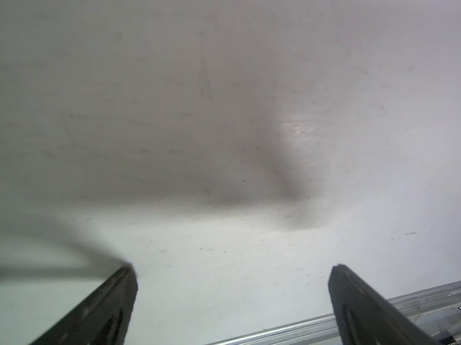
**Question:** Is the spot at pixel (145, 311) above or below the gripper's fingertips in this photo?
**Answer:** below

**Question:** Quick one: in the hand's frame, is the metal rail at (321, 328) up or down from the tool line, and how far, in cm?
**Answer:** down: 17.1

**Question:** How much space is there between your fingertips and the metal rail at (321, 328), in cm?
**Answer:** 20.5

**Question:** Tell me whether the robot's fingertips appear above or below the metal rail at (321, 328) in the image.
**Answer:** above

